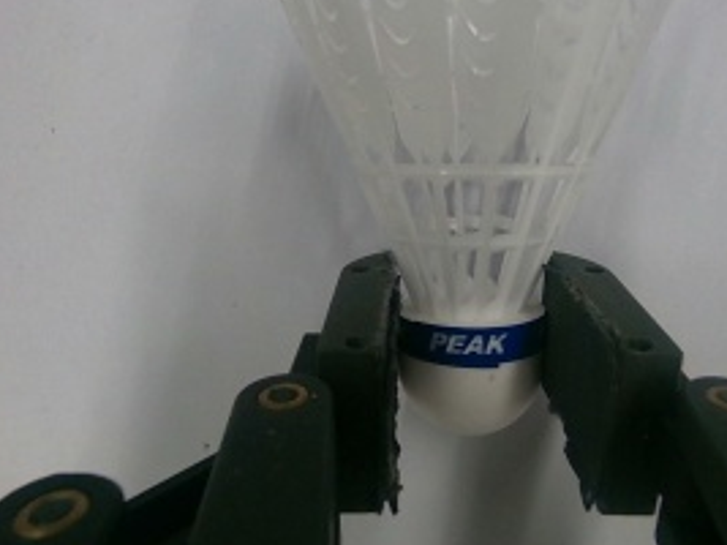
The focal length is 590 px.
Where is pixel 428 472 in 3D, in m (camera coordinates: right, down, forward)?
(0.014, 0.043, 0.126)

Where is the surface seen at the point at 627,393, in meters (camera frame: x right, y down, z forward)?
(0.031, 0.014, 0.067)

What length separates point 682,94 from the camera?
0.12 metres

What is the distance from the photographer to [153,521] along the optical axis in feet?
0.21

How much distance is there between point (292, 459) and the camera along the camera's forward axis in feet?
0.20

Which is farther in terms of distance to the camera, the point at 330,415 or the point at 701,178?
the point at 701,178

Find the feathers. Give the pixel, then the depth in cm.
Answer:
(475, 88), 7.1 cm

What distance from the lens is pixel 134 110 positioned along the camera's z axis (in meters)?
0.16

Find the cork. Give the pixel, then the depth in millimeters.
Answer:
(472, 380), 86 millimeters

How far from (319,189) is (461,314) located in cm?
6.6

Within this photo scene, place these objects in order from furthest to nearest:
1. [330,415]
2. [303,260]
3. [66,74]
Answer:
1. [66,74]
2. [303,260]
3. [330,415]

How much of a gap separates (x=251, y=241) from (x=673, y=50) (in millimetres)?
104

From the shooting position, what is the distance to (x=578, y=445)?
79 mm

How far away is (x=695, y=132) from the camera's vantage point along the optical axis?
0.12m

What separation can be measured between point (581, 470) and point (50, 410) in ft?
0.43

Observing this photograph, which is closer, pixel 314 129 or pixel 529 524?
pixel 529 524

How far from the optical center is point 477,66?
0.07 metres

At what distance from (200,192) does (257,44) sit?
0.04 meters

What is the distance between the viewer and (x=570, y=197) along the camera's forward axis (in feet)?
0.26
